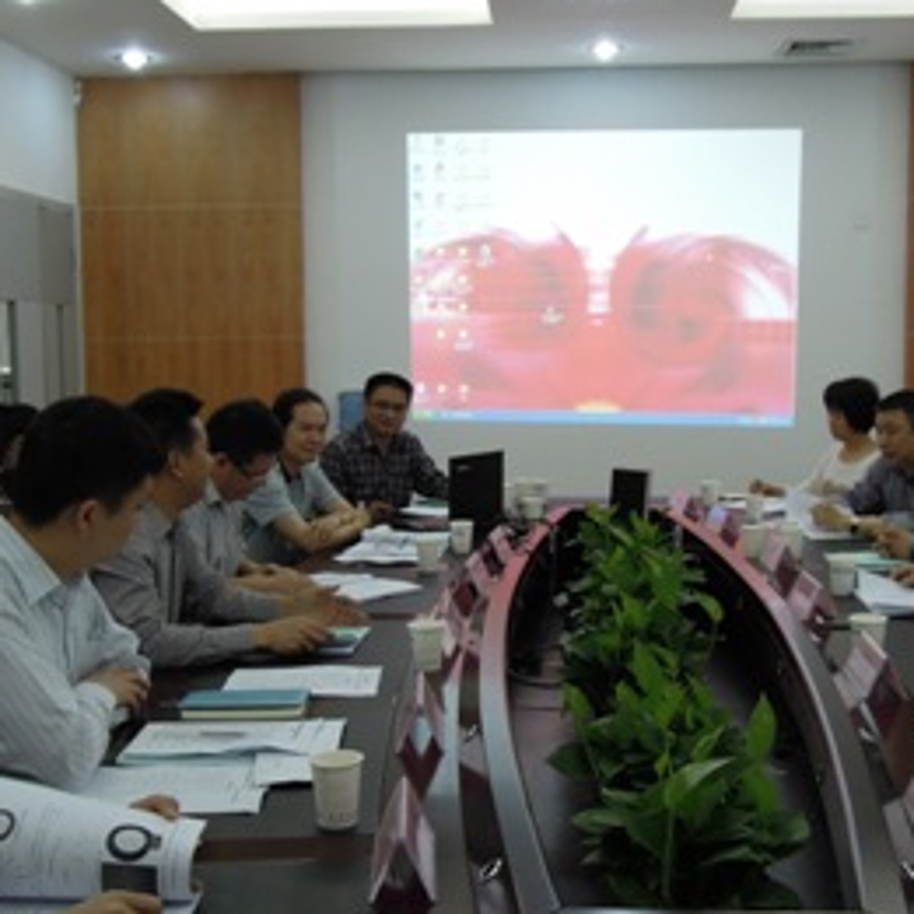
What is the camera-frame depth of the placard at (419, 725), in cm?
210.2
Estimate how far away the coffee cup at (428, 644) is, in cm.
252.2
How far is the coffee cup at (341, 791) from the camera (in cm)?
170.3
